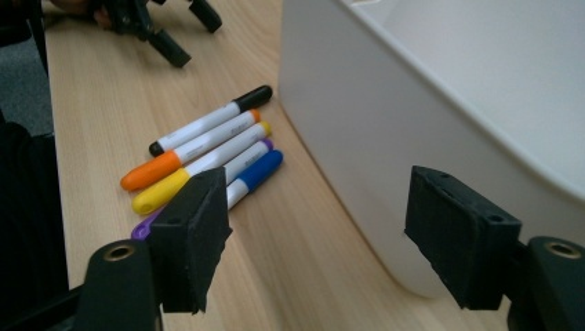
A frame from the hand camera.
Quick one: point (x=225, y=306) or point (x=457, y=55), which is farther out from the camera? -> Point (x=457, y=55)
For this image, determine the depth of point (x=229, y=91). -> Roughly 32.4 cm
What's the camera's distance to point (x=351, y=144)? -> Roughly 20.7 cm
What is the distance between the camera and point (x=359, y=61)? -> Roughly 16.5 cm
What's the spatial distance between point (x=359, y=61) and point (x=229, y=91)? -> Roughly 19.1 cm
